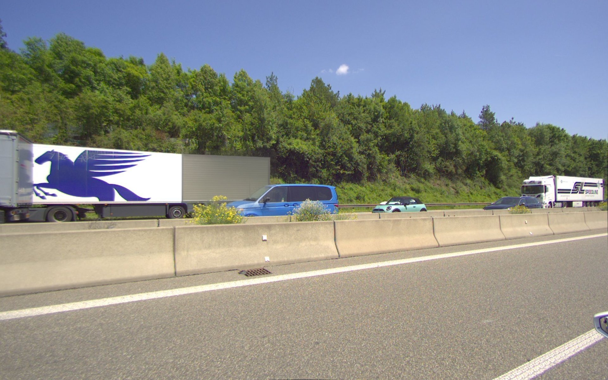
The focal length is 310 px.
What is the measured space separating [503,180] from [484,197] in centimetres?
1596

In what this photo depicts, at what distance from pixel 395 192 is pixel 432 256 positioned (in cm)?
3685

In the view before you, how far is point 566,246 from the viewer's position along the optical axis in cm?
918

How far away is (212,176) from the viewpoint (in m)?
20.3

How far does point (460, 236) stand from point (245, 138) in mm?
35019

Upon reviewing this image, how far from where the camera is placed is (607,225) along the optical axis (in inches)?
585

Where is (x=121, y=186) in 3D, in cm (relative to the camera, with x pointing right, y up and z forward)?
(-1049, 32, 1771)

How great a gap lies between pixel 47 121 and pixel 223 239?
34.2 m

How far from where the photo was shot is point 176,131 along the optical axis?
36.1 m

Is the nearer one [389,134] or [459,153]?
[389,134]

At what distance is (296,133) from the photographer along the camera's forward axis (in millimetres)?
39463

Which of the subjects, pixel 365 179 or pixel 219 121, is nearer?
pixel 219 121

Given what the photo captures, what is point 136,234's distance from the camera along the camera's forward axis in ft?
17.4

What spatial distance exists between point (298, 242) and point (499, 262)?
172 inches

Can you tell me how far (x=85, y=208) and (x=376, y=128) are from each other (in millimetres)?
37751

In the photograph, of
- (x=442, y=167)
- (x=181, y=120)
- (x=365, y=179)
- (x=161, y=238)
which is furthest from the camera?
(x=442, y=167)

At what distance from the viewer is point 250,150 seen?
127 ft

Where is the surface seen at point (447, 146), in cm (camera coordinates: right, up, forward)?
(2414, 758, 5319)

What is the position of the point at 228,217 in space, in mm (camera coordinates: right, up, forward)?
(-1735, -545, 6965)

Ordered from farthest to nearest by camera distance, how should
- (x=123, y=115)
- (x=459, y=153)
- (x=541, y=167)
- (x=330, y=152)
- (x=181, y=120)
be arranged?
(x=541, y=167) > (x=459, y=153) > (x=330, y=152) > (x=181, y=120) > (x=123, y=115)

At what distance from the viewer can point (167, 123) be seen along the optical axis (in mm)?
33461

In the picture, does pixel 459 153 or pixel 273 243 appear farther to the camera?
pixel 459 153

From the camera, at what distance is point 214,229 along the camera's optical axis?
5.93 metres
